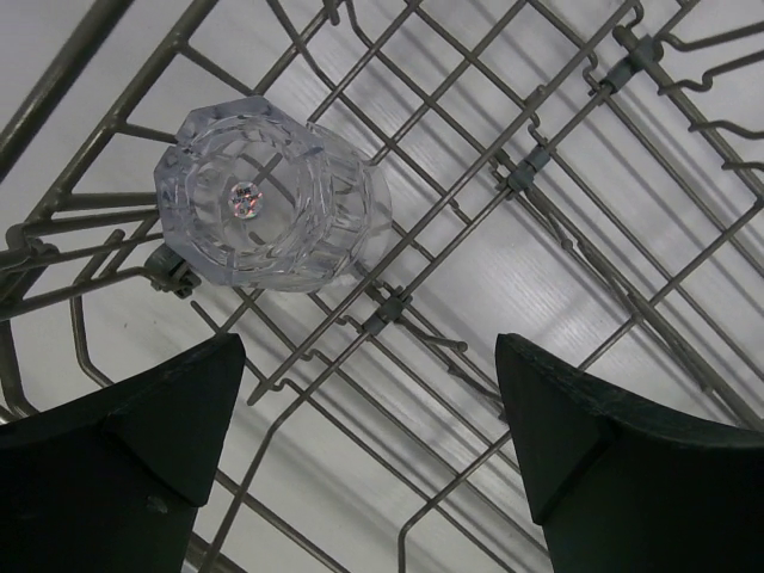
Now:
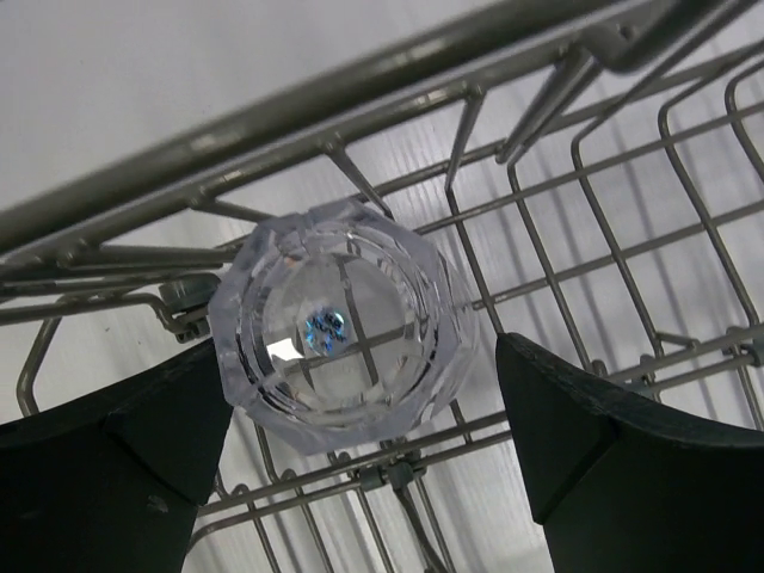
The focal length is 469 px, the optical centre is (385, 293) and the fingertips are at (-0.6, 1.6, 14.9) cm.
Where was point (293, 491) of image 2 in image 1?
[321, 362]
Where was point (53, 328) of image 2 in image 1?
[79, 307]
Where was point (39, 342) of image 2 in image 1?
[75, 319]
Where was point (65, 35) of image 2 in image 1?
out of view
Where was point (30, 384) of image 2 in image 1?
[86, 356]
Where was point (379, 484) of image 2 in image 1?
[383, 325]
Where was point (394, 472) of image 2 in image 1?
[389, 310]
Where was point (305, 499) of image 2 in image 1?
[335, 365]
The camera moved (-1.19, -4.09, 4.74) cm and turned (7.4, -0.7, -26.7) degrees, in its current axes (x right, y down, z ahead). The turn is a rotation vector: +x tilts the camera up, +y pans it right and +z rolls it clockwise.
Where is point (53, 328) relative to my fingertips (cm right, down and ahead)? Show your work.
Same point in image 1: (79, 307)
Lens distortion: small
With the camera's turn undone = (79, 307) rotated by (-7.4, 0.7, 26.7) degrees = (101, 229)
Disparity in y = 229 - 328 = -99 px
Pixels from centre = 229 - 293 = -64 px
Depth = (focal length · move down - pixels from centre · move ahead) / disparity = (469 · (-4.09) - (-64) · 4.74) / (-99) = (-1918.21 - (-303.36)) / (-99) = -1614.85 / (-99) = 16.3 cm
Right of the camera ≈ -11.7 cm
Down from the camera ≈ 1.3 cm
Offset = (right, down, depth) - fingertips = (-11.7, 1.3, 16.3) - (-0.6, 1.6, 14.9) = (-11.1, -0.3, 1.4) cm
Is that point where the fingertips would close? no
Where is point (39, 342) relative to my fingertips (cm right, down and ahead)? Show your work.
Same point in image 1: (75, 319)
Lens distortion: small
With the camera's turn undone = (75, 319) rotated by (-7.4, 0.7, 26.7) degrees = (92, 238)
Disparity in y = 238 - 342 = -104 px
Pixels from centre = 238 - 293 = -55 px
Depth = (focal length · move down - pixels from centre · move ahead) / disparity = (469 · (-4.09) - (-55) · 4.74) / (-104) = (-1918.21 - (-260.7)) / (-104) = -1657.51 / (-104) = 15.9 cm
Right of the camera ≈ -11.9 cm
Down from the camera ≈ 1.7 cm
Offset = (right, down, depth) - fingertips = (-11.9, 1.7, 15.9) - (-0.6, 1.6, 14.9) = (-11.3, 0.1, 1.0) cm
Is that point where the fingertips would close? no
